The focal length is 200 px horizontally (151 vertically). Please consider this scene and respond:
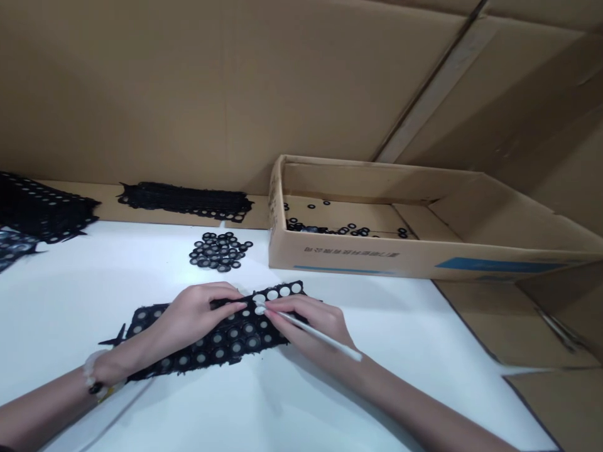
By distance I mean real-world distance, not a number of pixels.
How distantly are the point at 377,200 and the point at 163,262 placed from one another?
1.876 ft

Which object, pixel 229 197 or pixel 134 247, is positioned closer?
pixel 134 247

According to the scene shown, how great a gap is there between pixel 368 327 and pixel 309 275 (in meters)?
0.13

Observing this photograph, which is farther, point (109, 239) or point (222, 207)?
point (222, 207)

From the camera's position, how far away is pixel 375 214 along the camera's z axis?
57.4 cm

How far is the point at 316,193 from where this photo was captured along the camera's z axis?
54.5cm

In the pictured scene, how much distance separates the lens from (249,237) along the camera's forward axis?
42.2 cm

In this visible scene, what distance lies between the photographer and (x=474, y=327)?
381 millimetres

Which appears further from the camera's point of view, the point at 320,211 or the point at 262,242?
the point at 320,211

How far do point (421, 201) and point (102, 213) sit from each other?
819mm

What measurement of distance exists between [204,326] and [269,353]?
0.12m

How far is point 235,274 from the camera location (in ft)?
1.13

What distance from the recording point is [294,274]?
37.6 centimetres

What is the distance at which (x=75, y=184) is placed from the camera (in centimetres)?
37.7

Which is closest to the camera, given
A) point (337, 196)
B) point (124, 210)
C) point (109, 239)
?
point (109, 239)

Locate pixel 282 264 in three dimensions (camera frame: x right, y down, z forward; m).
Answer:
(-0.036, 0.091, 0.355)

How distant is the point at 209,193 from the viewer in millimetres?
506

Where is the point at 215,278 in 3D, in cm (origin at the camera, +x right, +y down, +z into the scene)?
(-15.3, 12.4, 32.8)

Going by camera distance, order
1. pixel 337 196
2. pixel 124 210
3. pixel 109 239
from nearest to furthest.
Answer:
pixel 109 239, pixel 124 210, pixel 337 196

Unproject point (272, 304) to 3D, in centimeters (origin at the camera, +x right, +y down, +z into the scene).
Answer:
(-3.7, 12.8, 24.0)

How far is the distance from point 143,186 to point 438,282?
734 millimetres

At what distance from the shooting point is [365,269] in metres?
0.40

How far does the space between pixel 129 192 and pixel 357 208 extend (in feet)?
1.97
